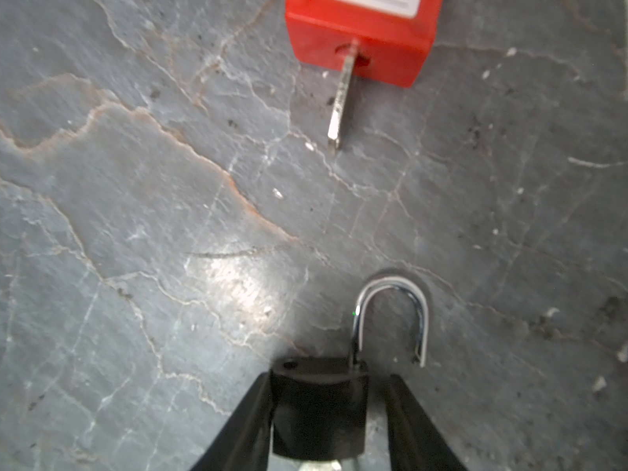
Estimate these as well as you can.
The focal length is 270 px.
distance, fingertips to the black padlock near (320, 411) (mm): 11
the red padlock near (361, 36) target offset from the gripper tips (mm; count left and up and forward as positive): [-9, 99, 19]
axial distance tip to the thin flat key near (343, 97) (mm): 13
TCP correction for the thin flat key near (343, 97) (mm; count left and up as positive): [-4, 86]
